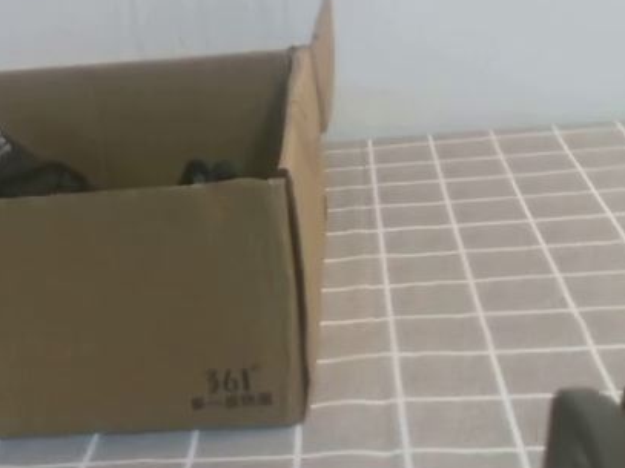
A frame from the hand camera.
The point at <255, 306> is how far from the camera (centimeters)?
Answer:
39.5cm.
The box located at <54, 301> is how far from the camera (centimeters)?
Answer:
39.4cm.
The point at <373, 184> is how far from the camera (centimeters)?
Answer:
69.0cm.
